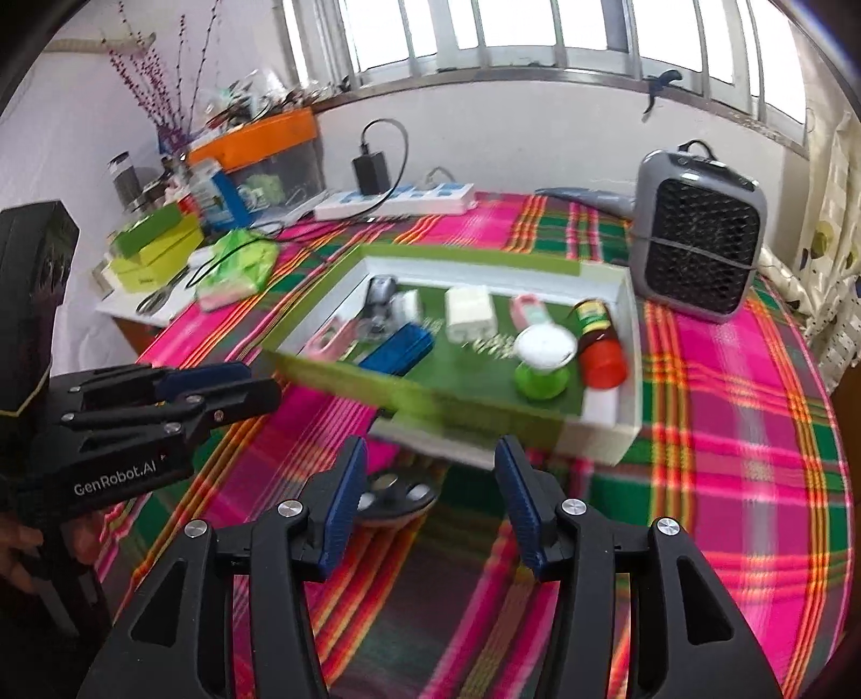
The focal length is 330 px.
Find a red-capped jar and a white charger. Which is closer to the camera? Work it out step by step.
Red-capped jar: at (600, 347), depth ≈ 17.2 cm
White charger: at (470, 313), depth ≈ 22.4 cm
Comparison: 17.2 < 22.4
Closer: red-capped jar
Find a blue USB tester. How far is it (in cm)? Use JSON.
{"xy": [401, 350], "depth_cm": 21.5}
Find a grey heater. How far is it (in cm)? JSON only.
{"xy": [697, 242], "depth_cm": 17.1}
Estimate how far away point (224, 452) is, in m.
0.195
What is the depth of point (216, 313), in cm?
33.9
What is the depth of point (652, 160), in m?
0.167
